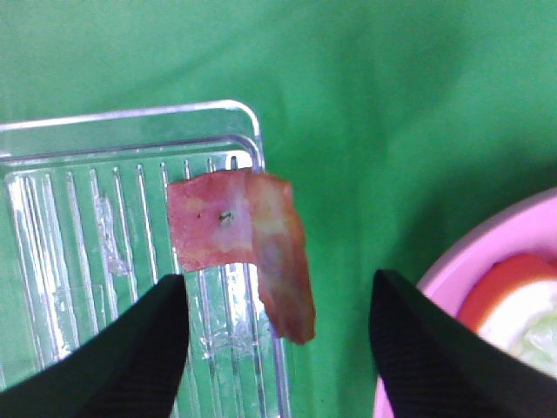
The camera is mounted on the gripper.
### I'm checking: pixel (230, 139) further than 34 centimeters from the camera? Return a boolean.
False

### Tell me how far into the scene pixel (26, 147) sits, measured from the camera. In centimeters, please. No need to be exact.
Approx. 20 centimeters

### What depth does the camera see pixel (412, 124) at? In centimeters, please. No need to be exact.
Approx. 19 centimeters

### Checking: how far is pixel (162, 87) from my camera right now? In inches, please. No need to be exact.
Approx. 7 inches

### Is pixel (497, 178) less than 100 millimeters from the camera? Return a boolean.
False

